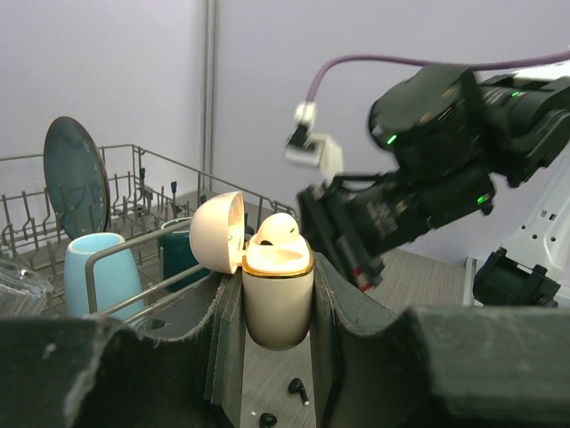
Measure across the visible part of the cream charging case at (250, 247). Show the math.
Real size ≈ 5.2 cm
Opposite edges: (215, 197), (308, 329)
Size in pixels = √((308 − 215)² + (329 − 197)²) = 161 px
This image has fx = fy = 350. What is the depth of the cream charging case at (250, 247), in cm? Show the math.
Distance = focal length × real size / size in pixels = 350 × 5.2 / 161 = 11.3 cm
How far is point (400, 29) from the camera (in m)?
0.69
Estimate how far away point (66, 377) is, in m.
0.03
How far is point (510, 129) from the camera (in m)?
0.26
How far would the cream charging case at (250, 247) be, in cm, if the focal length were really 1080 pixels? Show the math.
Distance = focal length × real size / size in pixels = 1080 × 5.2 / 161 = 34.9 cm
